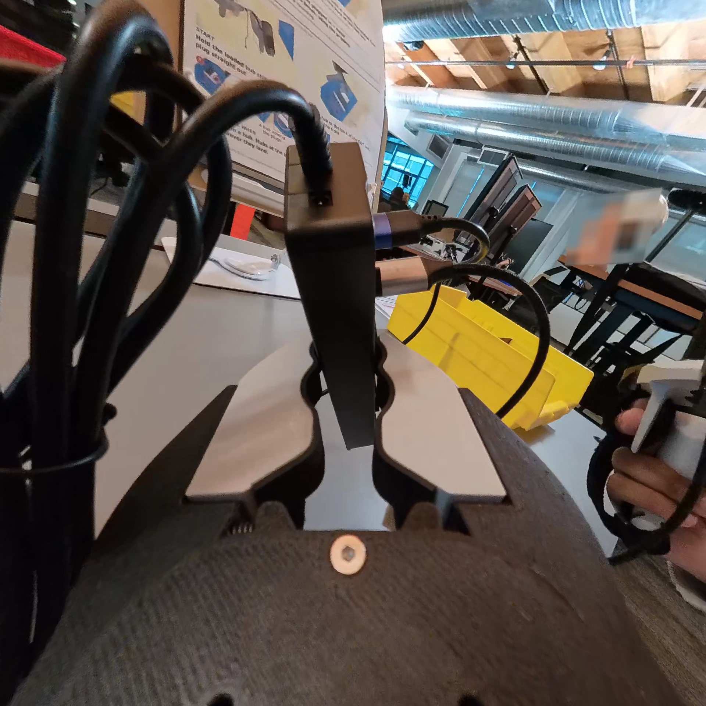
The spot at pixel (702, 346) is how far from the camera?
about 0.8 ft
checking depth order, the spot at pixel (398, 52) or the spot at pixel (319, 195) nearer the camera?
the spot at pixel (319, 195)
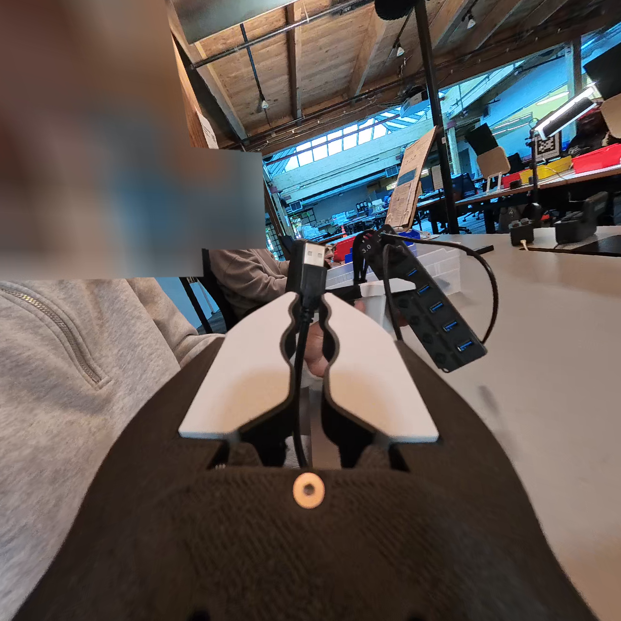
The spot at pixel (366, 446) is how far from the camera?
about 0.2 ft
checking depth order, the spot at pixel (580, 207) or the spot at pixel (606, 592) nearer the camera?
the spot at pixel (606, 592)
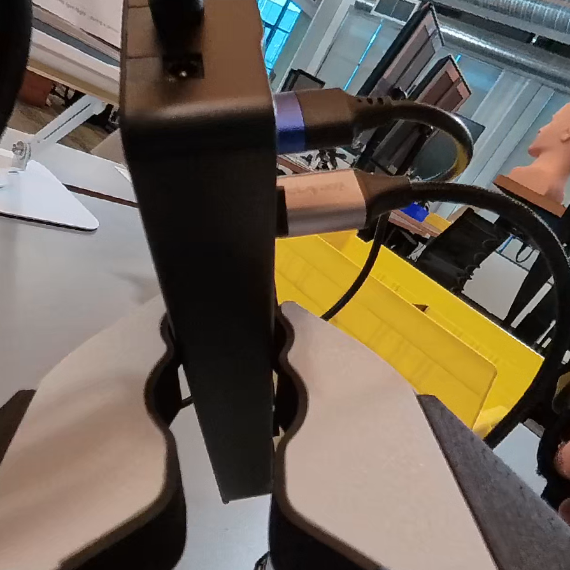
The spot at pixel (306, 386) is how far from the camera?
about 0.3 ft
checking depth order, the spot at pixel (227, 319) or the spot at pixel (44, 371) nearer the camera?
the spot at pixel (227, 319)
